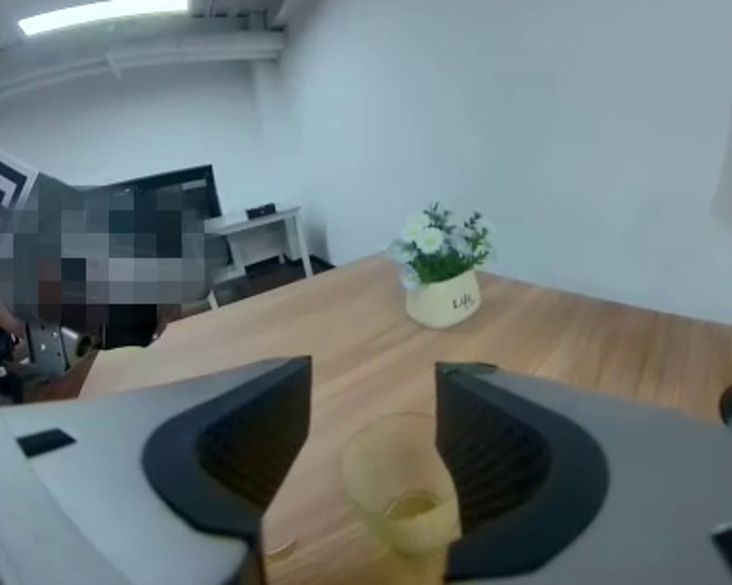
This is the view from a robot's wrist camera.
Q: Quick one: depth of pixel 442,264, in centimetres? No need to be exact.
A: Its depth is about 40 cm.
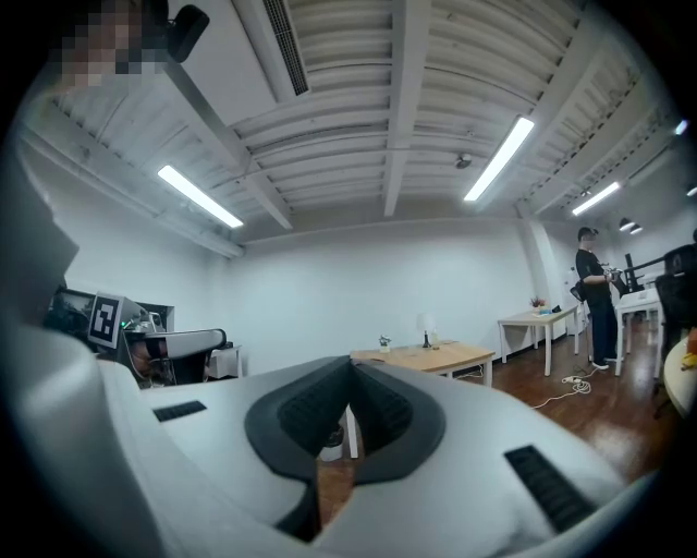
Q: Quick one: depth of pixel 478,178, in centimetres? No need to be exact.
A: Its depth is about 115 cm.
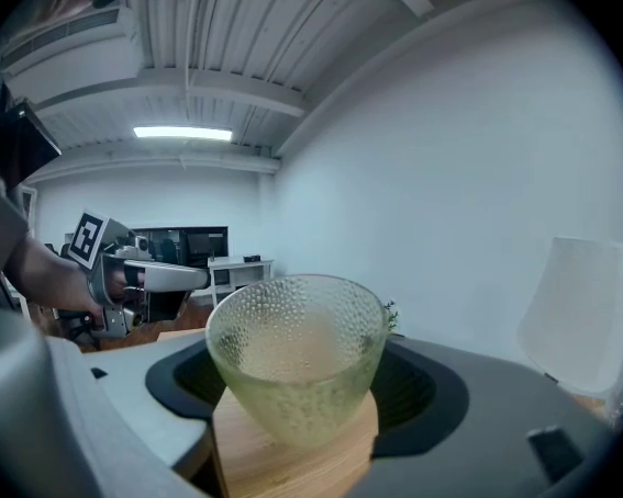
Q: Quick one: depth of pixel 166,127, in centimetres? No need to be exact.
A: Its depth is about 109 cm.
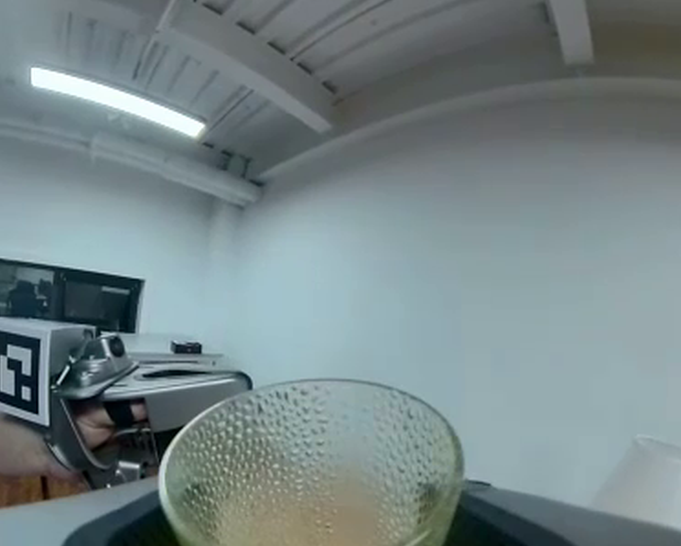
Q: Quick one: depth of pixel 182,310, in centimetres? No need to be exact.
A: Its depth is about 269 cm.
